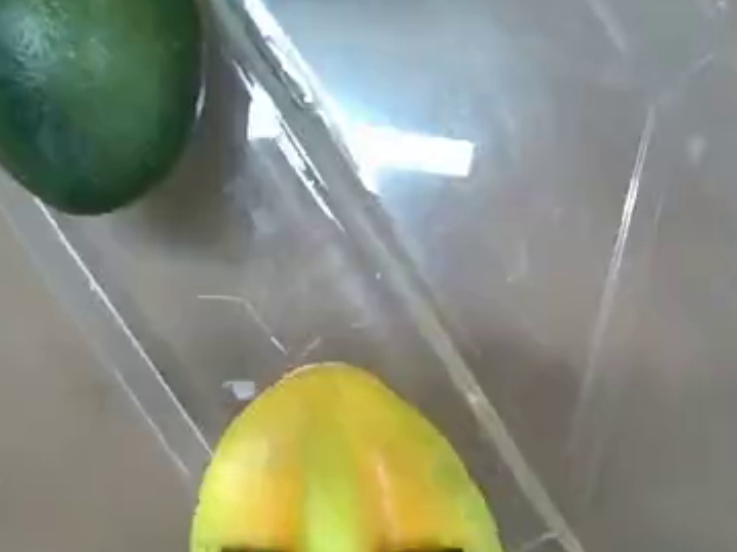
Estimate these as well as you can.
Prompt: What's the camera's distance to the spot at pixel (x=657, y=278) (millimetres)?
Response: 238 mm.

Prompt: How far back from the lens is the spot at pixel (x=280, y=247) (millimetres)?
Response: 243 mm.

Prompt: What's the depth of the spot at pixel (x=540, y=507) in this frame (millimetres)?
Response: 243 mm.

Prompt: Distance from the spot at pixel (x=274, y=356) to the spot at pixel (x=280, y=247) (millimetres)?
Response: 33 mm.

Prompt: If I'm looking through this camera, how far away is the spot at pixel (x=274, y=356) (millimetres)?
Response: 245 mm.

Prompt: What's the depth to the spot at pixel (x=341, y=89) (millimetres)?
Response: 240 mm.

